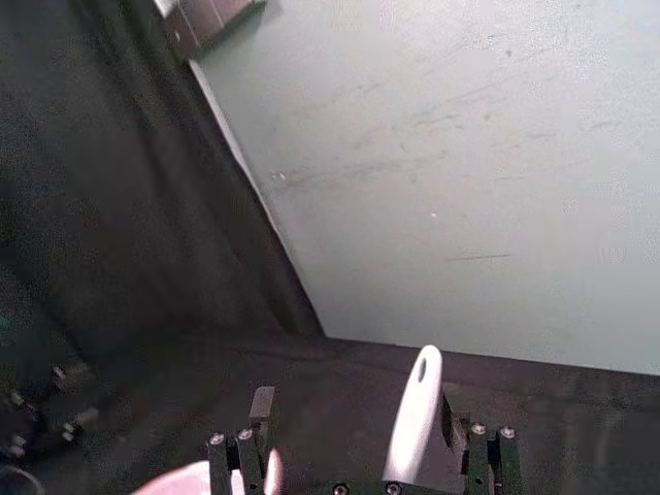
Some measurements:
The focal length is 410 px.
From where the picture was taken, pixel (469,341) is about 32.2 inches away.
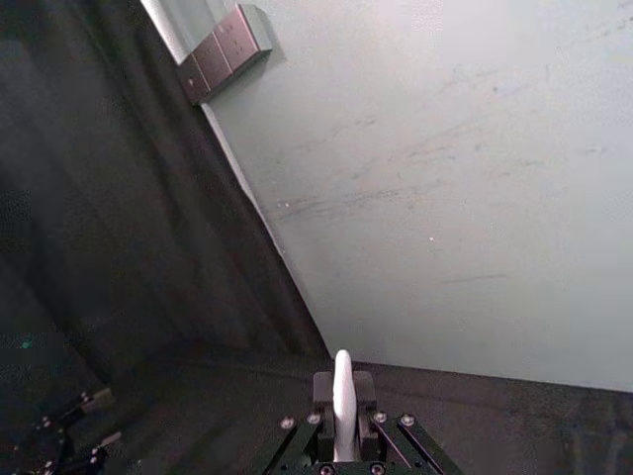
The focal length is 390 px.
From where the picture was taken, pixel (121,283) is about 34.9 inches away.
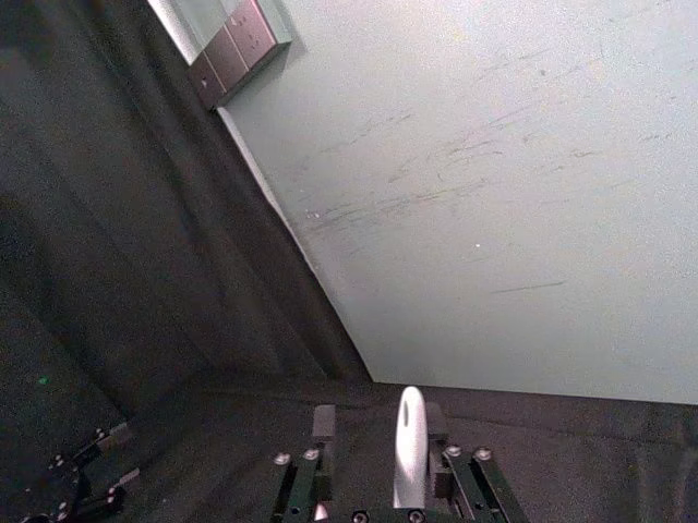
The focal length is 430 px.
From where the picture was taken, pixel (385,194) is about 30.8 inches away.
